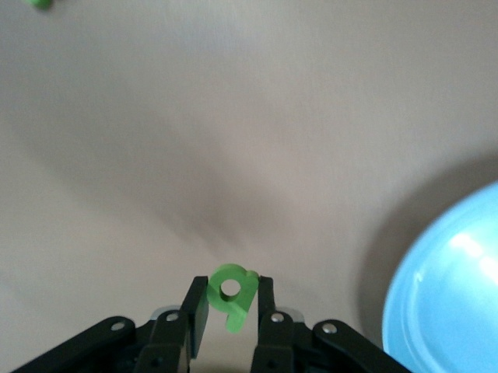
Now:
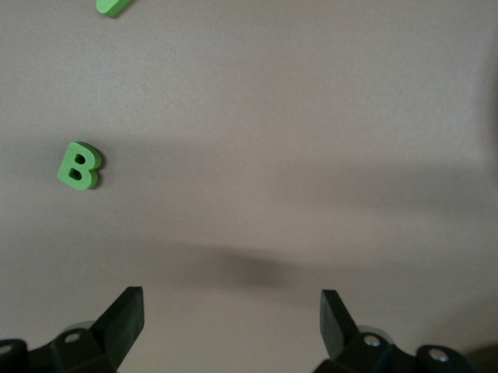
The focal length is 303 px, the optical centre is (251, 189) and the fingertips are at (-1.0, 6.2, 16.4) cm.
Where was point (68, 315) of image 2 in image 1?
out of view
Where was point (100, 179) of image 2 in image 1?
[51, 1]
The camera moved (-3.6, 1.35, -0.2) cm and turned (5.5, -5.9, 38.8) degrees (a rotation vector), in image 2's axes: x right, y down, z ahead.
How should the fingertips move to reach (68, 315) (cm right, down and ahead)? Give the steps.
In image 1: out of view, so can't triangulate
Depth ≈ 24.7 cm
Right of the camera ≈ -15.2 cm
Down from the camera ≈ 10.4 cm
Offset = (right, down, depth) − fingertips = (-15.2, 10.4, 24.7) − (-1.0, 6.2, 16.4) = (-14.2, 4.2, 8.3) cm
Between the fingers? no
